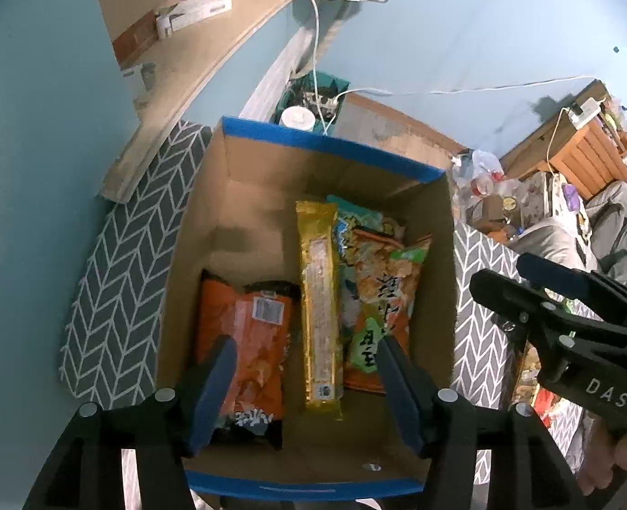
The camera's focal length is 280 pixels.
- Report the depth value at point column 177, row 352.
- Its depth is about 200 millimeters.
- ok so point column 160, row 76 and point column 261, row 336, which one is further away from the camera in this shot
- Point column 160, row 76 is deeper.
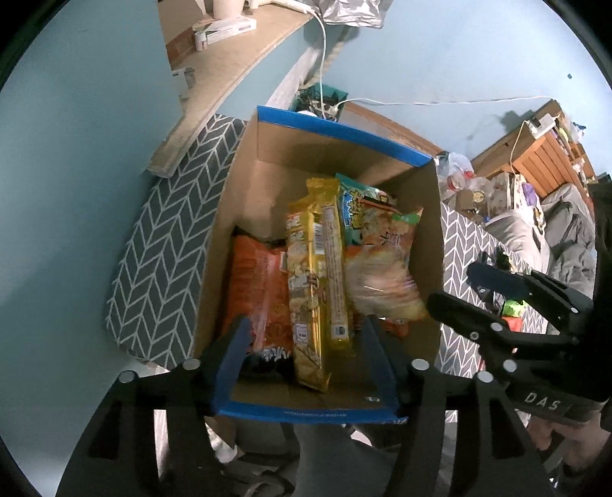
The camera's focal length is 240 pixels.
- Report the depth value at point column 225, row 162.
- Its depth is about 310 millimeters.
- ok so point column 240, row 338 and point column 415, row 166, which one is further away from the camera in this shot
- Point column 415, row 166 is deeper.
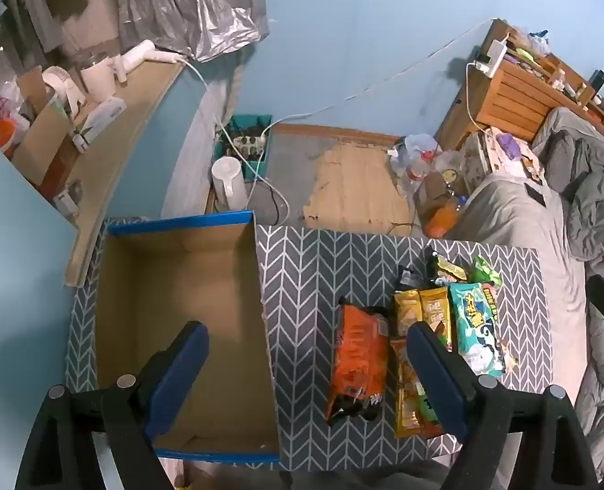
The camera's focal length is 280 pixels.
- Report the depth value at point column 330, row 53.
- Its depth is about 1012 millimeters.
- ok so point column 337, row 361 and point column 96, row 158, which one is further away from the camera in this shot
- Point column 96, row 158 is deeper.
